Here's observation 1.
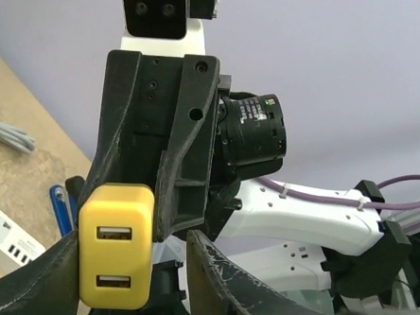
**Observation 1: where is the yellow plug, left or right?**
left

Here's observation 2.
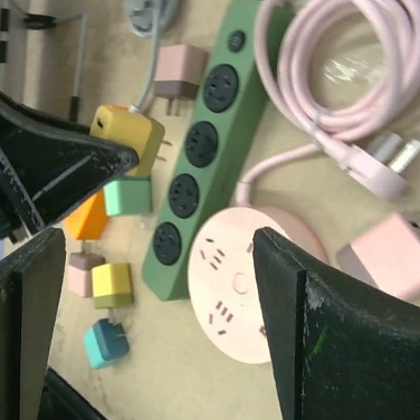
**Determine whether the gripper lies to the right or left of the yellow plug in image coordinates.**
right

